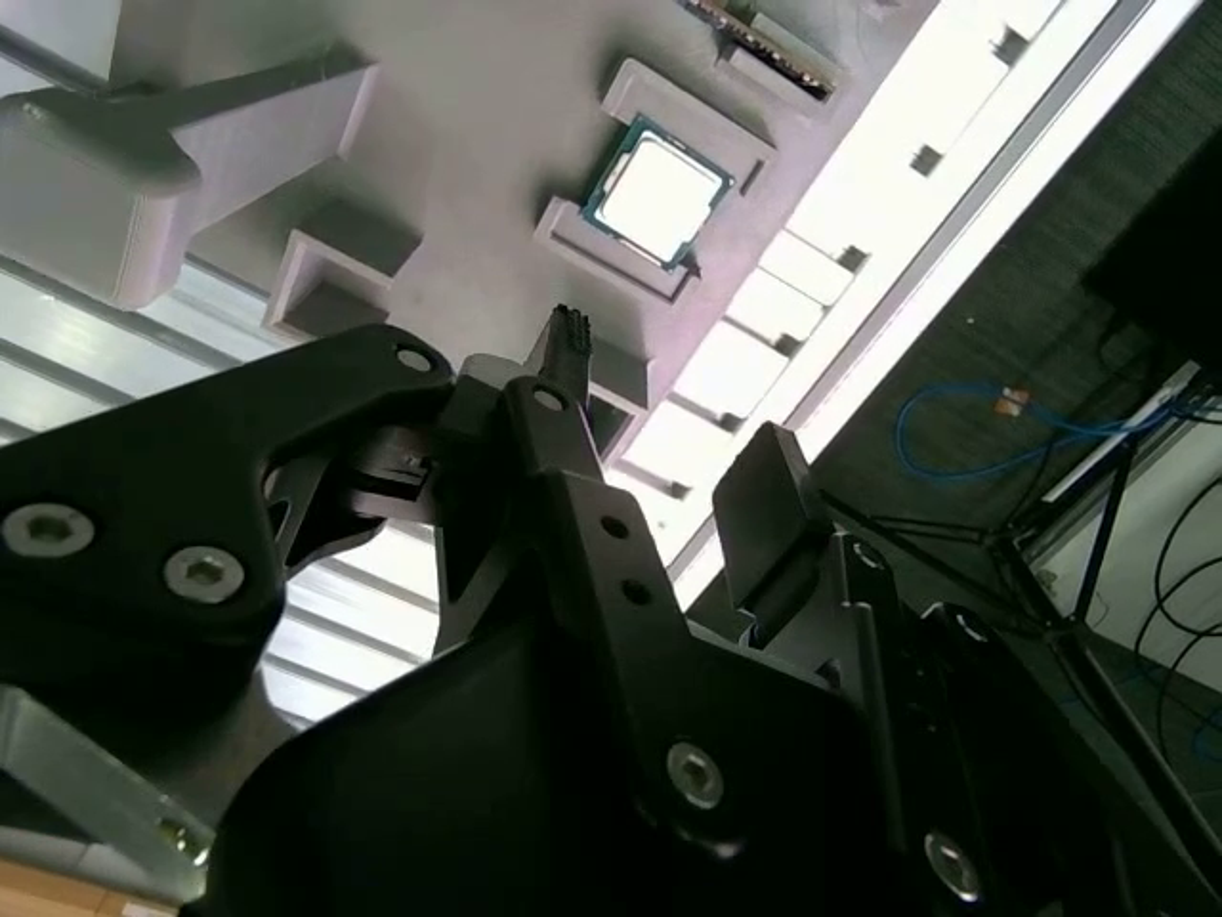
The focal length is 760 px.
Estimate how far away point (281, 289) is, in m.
0.239
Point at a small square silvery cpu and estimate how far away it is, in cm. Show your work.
Location: (659, 190)
Endpoints: (625, 243), (687, 146)
Span in the image = sqrt((687 - 625)^2 + (243 - 146)^2) = 115 px
Actual span: about 3.6 cm
Distance = focal length * actual span / span in the image = 760 * 3.6 / 115 = 23.8 cm
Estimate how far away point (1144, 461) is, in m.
1.149
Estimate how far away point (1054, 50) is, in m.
0.239
